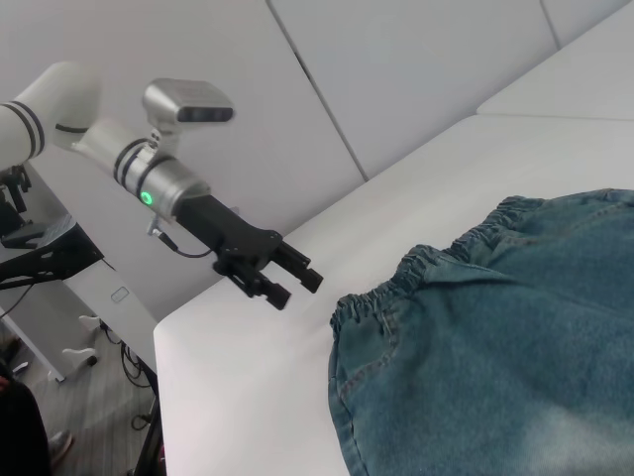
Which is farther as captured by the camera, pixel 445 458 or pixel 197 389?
pixel 197 389

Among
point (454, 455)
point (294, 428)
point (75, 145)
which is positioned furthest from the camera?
point (75, 145)

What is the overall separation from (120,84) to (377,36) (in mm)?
384

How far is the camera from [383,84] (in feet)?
3.09

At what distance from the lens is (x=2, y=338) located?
3.78 m

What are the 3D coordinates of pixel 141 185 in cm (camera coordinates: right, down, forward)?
(-18.8, -5.5, 61.9)

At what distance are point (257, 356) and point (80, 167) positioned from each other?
1.325ft

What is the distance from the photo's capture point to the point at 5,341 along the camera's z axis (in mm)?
3793

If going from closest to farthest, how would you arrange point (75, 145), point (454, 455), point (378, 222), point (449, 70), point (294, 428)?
point (454, 455)
point (294, 428)
point (75, 145)
point (378, 222)
point (449, 70)

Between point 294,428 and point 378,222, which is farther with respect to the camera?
point 378,222

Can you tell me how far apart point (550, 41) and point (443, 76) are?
20.1 cm

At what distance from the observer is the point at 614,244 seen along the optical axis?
1.523 ft

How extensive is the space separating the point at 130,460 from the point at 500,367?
196.1 centimetres

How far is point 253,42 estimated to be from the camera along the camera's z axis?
86.2cm

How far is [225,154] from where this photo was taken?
89.9 centimetres

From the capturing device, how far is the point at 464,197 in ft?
2.35

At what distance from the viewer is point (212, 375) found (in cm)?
66.3

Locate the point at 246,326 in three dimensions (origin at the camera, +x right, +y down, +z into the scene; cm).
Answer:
(-9.4, 10.6, 72.7)

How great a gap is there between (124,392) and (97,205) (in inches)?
77.06

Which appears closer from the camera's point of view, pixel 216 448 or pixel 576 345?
pixel 576 345

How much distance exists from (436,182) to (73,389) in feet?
8.80

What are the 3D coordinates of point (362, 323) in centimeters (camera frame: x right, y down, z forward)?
(3.4, 7.5, 53.7)

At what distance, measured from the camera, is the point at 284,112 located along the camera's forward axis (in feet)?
2.98
